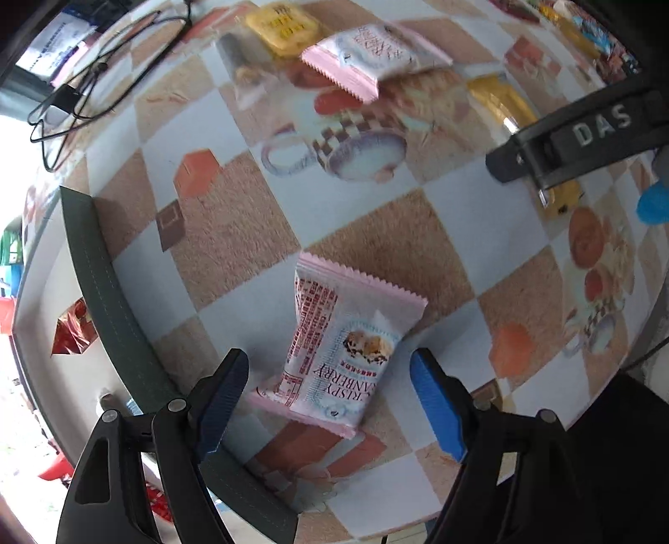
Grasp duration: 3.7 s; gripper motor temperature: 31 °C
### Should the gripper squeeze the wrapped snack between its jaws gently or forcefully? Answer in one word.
Gently

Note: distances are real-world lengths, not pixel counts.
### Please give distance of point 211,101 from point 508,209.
around 15.6cm

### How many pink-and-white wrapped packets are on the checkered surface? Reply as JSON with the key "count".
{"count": 2}

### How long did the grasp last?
The grasp lasted 3.7 s.

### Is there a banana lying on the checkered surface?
No, there isn't.

